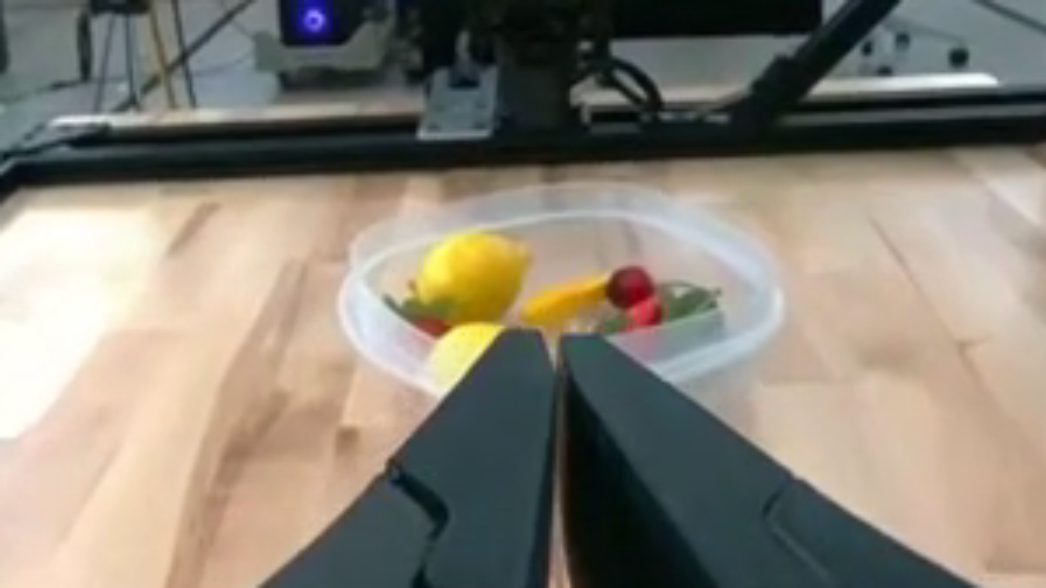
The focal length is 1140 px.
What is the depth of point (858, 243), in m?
0.584
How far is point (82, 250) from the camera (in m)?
0.633
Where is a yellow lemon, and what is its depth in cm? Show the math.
Position in the image: (474, 264)
Edge pixels: (425, 256), (515, 295)
Apparent span = sqrt((515 - 425)^2 + (295 - 256)^2) = 98 px
Real span ≈ 4.1 cm
Distance from the camera = focal length * real span / apparent span = 1140 * 4.1 / 98 = 47.7 cm
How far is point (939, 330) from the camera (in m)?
0.486
